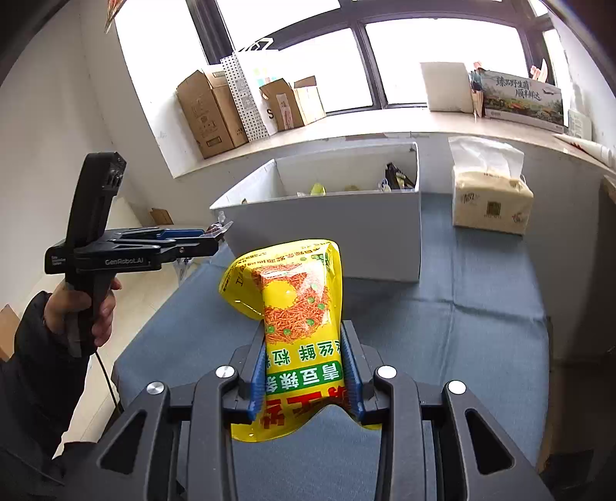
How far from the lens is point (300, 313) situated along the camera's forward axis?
104 millimetres

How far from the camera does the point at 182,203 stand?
3.092 ft

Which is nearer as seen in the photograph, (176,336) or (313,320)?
(313,320)

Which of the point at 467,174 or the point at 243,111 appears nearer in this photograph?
the point at 467,174

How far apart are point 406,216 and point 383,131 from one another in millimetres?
297

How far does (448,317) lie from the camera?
21.6 centimetres

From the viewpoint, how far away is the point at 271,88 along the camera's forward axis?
0.700 m

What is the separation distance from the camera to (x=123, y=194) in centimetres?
104.8

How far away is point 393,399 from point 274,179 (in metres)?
0.466

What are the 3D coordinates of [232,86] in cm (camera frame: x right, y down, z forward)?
(-27.6, -69.8, 69.2)

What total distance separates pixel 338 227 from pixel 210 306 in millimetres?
229

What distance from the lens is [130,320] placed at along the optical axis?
32.30 inches

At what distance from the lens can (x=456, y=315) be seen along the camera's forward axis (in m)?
0.214

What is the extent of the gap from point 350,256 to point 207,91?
0.880 m

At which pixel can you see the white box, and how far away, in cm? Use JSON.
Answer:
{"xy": [347, 239], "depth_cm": 26.8}

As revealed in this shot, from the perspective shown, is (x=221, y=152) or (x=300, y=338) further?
(x=221, y=152)

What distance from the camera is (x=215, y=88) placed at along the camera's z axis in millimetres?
666

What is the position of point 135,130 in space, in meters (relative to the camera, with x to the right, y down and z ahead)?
(-0.768, -0.626, 0.744)

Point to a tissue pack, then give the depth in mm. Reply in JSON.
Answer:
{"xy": [491, 200], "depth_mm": 254}

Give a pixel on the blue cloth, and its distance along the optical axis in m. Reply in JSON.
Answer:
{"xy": [481, 308], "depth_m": 0.205}

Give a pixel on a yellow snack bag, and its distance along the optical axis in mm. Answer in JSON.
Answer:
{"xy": [297, 308], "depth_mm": 106}
